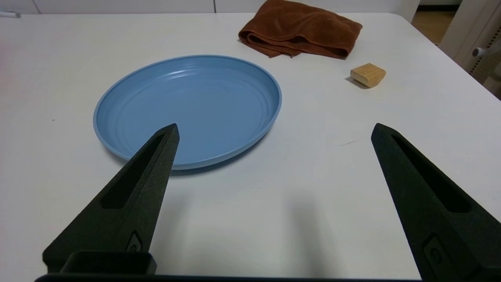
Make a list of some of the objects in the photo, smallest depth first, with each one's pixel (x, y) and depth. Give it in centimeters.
blue plate: [220, 106]; 30.4 cm
wooden block: [369, 75]; 32.7 cm
brown cloth: [278, 27]; 43.5 cm

